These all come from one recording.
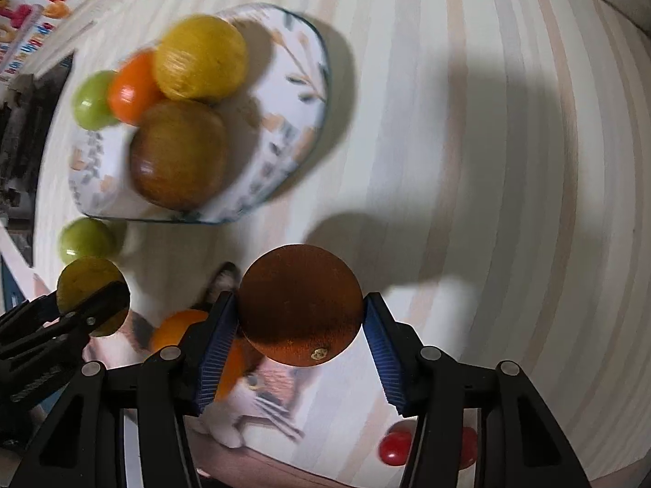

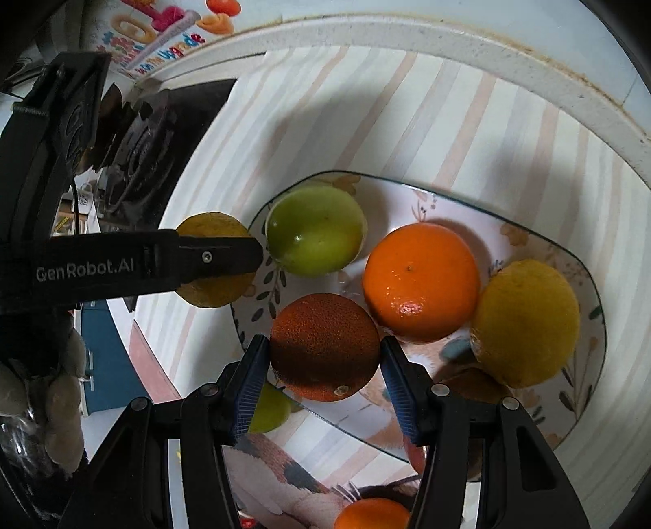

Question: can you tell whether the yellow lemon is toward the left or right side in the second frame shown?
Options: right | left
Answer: right

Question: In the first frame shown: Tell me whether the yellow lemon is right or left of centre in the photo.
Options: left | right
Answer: left

